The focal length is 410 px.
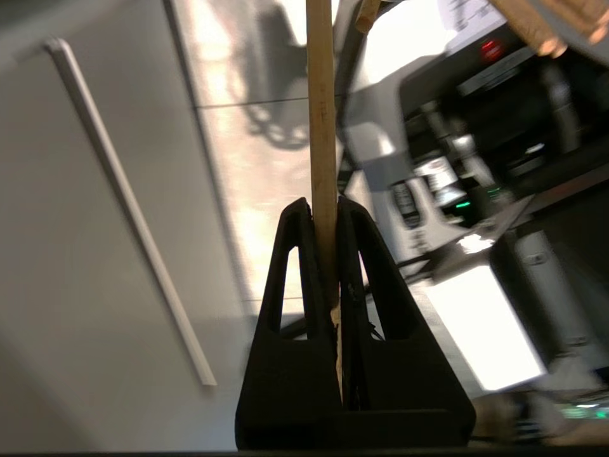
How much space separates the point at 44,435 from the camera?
12.79 inches

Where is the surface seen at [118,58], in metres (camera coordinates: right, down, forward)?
(-0.239, -0.217, 0.518)

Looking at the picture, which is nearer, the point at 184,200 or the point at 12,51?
the point at 12,51

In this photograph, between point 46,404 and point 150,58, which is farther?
point 150,58

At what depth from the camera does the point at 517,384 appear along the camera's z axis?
0.39 m

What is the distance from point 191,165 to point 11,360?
541 millimetres

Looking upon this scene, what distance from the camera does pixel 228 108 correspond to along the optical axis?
88.6 cm

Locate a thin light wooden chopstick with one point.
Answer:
(321, 127)

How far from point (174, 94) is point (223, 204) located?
1.187 feet

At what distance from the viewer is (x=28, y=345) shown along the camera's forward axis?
317mm

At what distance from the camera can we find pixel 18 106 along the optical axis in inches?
13.10

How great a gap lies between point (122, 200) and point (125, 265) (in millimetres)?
79

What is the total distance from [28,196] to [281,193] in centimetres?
70.6

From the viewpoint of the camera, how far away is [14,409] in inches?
11.67

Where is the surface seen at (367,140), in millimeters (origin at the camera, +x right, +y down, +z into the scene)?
(99, -137, 649)

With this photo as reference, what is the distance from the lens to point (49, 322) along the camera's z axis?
344 mm

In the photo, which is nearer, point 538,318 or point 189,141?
point 538,318

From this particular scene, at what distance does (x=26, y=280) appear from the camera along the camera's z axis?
0.32 m
